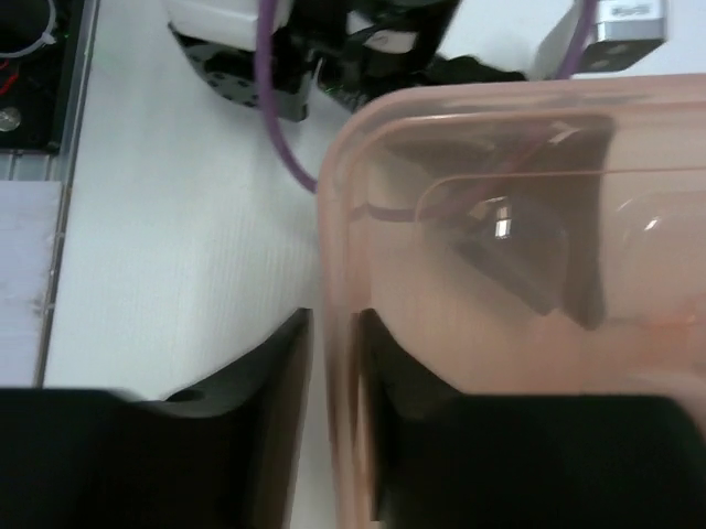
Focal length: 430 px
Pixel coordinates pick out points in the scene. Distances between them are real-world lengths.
Between the spot at pixel (143, 93) and the spot at pixel (57, 45), the distance is 7.5 centimetres.
The distance between the camera and the spot at pixel (18, 88) comes out to 33.0 centimetres.
The spot at pixel (296, 150) sits 32.6 centimetres from the camera.
Judging by eye, the spot at pixel (407, 356) is 10.1 centimetres from the camera.
The range from the camera to the spot at pixel (57, 45) is 33.5 centimetres.
Along the camera's viewing axis, the spot at pixel (46, 309) is 31.5 centimetres out.
